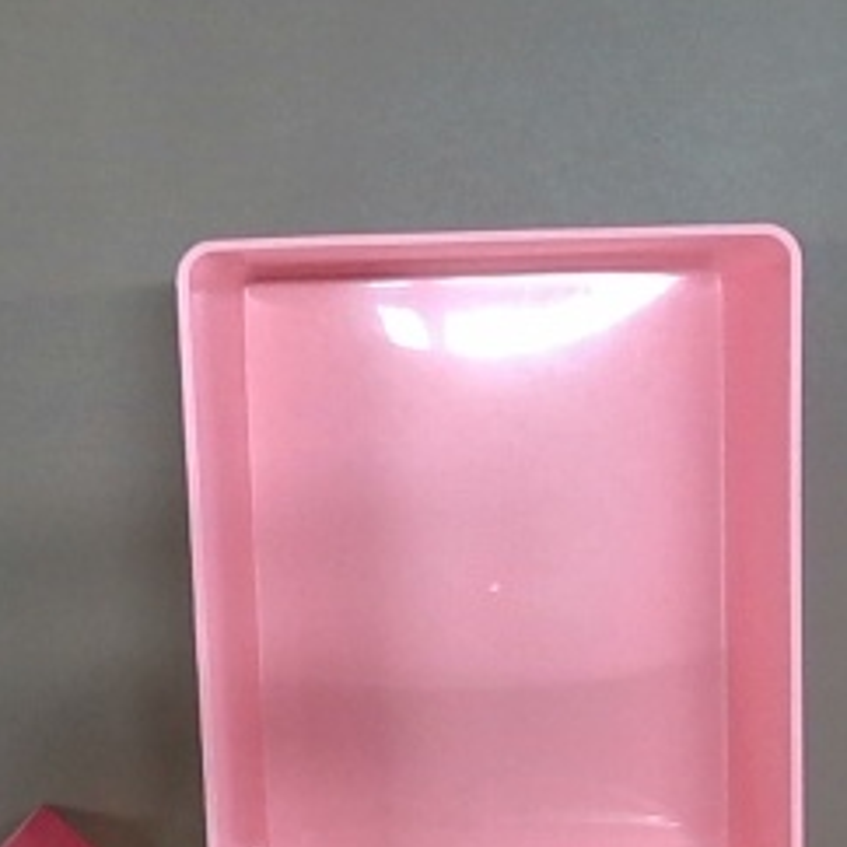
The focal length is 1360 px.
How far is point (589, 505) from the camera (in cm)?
62.6
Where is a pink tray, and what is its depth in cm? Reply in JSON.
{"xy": [491, 460], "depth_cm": 62.4}
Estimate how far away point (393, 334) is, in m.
0.62
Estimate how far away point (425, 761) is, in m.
0.64
